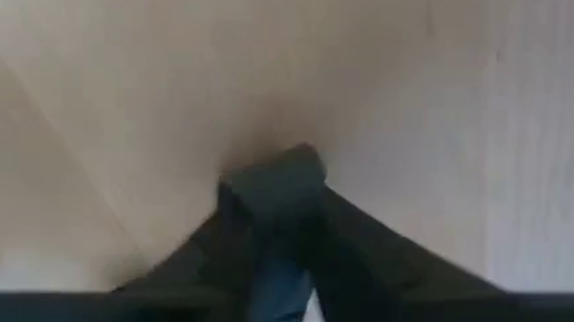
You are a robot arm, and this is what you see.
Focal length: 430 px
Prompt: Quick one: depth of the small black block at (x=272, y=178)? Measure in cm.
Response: It's 9.3 cm away.

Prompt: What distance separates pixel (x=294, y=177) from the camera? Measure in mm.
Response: I'd say 94 mm.

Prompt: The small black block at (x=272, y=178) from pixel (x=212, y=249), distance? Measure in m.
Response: Straight line: 0.028 m.

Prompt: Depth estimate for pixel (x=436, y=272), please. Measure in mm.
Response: That's 68 mm.

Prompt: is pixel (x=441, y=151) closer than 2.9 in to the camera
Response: Nope

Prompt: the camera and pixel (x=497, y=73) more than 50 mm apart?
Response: Yep

